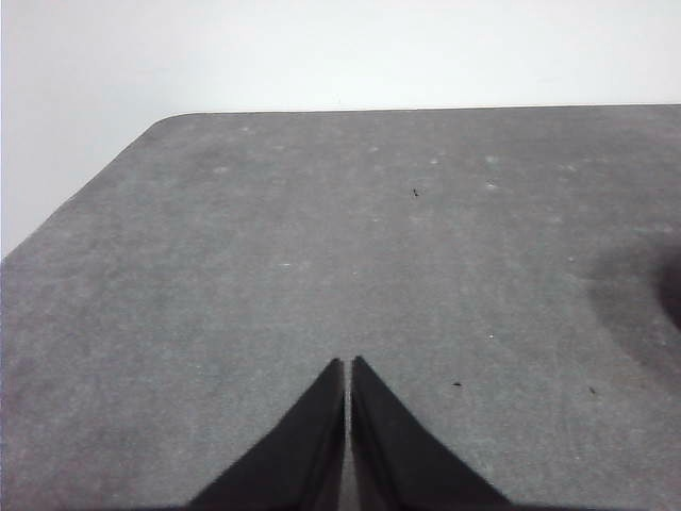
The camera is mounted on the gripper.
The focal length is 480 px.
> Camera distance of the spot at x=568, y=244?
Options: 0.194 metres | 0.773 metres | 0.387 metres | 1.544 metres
0.387 metres
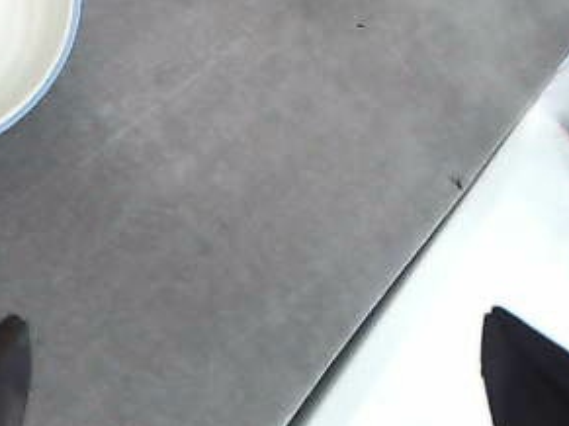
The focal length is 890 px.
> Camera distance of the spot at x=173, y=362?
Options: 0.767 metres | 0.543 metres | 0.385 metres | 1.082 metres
0.385 metres
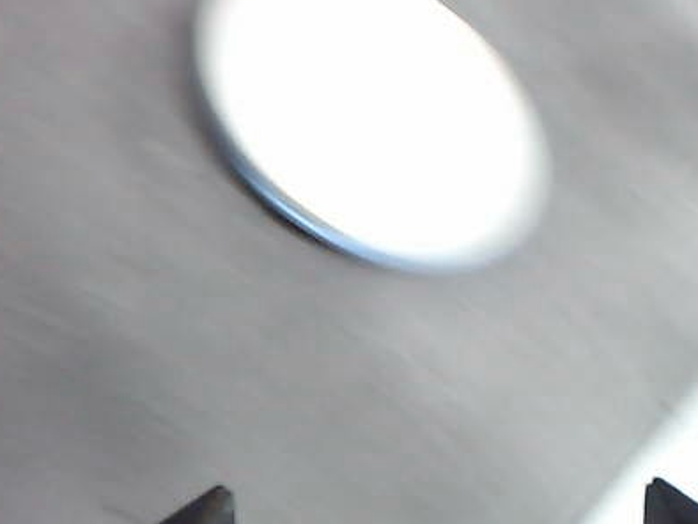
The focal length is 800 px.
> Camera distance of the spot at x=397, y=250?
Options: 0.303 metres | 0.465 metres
0.465 metres
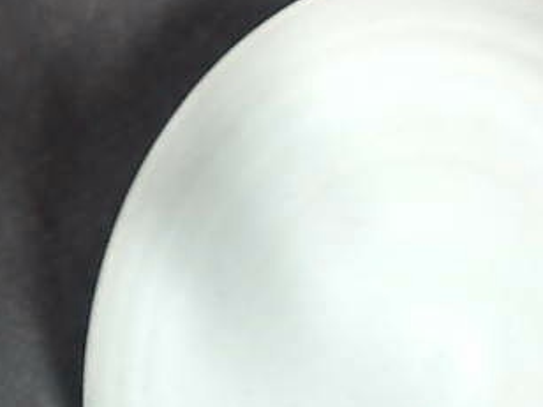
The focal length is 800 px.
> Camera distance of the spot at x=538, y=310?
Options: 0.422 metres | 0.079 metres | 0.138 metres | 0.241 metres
0.241 metres
